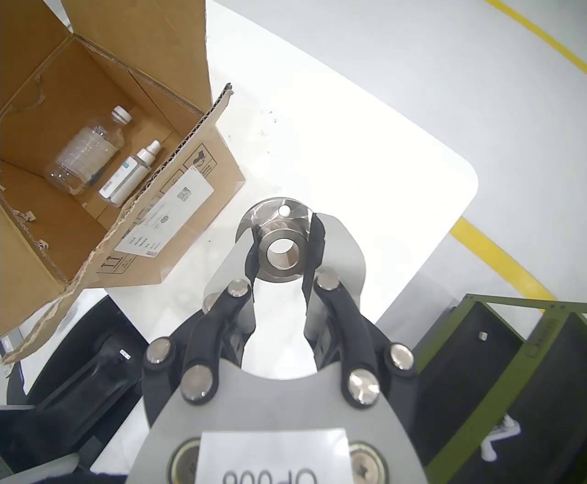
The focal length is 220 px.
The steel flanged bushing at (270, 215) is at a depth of 12.8 centimetres.
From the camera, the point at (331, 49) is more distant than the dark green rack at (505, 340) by 40.9 centimetres.
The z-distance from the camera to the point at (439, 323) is 89.0 centimetres.
